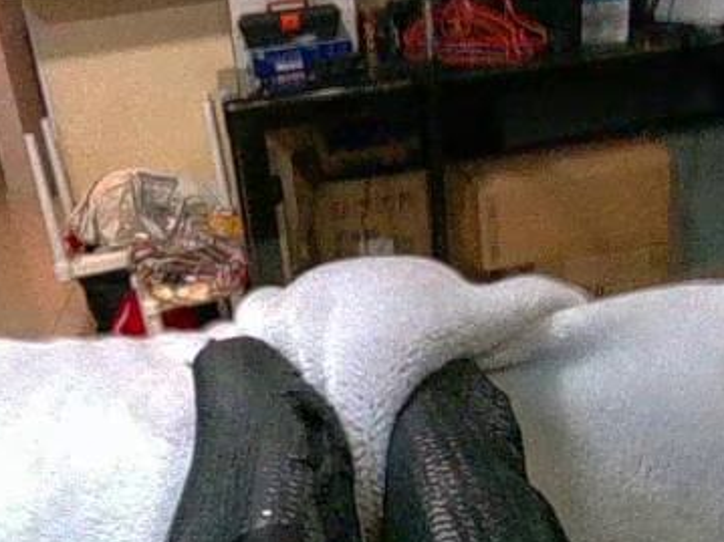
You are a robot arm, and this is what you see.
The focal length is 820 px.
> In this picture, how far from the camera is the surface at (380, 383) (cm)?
7.8 cm
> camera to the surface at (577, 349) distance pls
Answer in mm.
99 mm
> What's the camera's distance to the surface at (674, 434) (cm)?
9.7 cm
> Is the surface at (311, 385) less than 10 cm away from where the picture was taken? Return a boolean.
True
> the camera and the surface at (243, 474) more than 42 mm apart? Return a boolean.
True
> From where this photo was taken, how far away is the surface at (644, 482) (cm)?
9.6 cm
